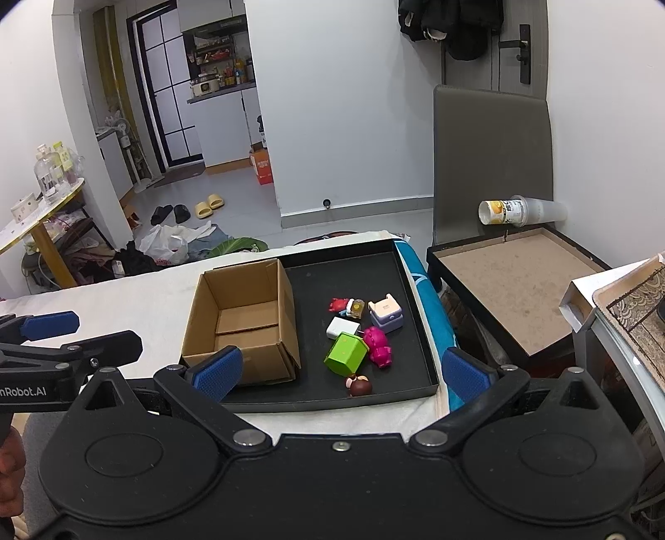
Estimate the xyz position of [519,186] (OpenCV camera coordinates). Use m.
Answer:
(0.507, -0.250, 0.749)

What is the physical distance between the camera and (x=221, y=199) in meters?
2.050

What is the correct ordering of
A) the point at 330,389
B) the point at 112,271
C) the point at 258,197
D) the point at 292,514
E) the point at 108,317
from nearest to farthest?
1. the point at 292,514
2. the point at 330,389
3. the point at 108,317
4. the point at 112,271
5. the point at 258,197

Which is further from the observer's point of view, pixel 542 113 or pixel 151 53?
pixel 151 53

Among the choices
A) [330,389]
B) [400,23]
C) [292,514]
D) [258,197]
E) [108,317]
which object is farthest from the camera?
[258,197]

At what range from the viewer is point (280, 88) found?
1290mm

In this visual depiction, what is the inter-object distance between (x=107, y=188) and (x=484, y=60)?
218.5cm

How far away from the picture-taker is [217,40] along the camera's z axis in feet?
7.098

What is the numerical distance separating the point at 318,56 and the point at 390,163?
2.286ft

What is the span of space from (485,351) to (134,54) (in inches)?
150.93

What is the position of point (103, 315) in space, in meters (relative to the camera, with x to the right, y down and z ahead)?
(-0.619, 0.108, 0.627)

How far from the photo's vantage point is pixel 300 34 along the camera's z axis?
111.6cm

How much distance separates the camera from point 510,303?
1.801 ft

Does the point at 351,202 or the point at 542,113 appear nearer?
the point at 542,113

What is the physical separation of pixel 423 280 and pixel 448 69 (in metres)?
1.249

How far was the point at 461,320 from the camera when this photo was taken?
64.1cm

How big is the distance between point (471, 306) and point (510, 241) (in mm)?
310

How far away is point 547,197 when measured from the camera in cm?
76.6

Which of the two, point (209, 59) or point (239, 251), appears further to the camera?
point (209, 59)

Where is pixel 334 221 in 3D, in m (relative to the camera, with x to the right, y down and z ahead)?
(-0.035, -0.305, 1.756)

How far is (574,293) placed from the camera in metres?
0.242

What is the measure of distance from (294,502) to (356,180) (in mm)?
1706

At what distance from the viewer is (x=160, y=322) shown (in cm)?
59.7
